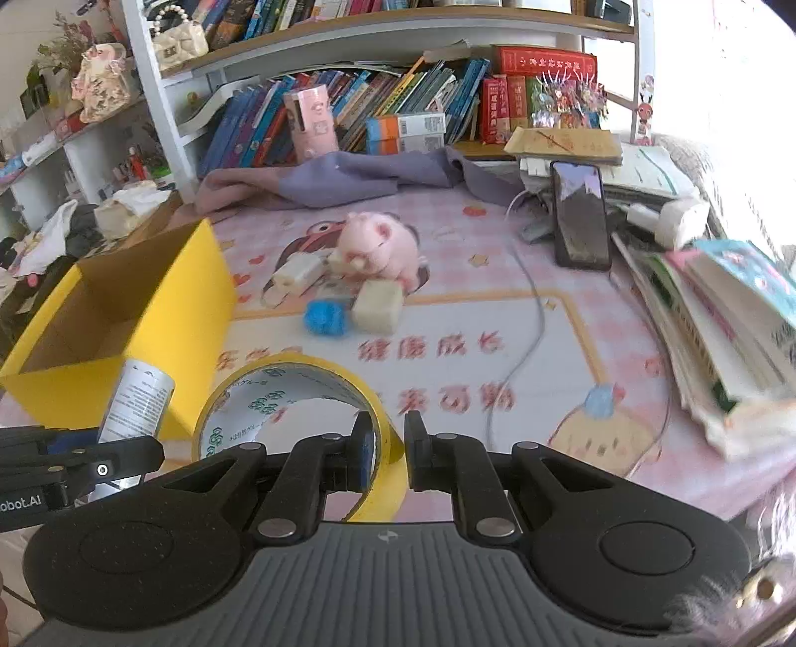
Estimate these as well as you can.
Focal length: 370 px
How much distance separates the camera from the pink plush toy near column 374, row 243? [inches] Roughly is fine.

It's roughly 14 in from the lens.

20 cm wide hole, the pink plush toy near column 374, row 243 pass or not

yes

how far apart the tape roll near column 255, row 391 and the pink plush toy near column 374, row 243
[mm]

234 mm or so.

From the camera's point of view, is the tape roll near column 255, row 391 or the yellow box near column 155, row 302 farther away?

I'd go with the yellow box.

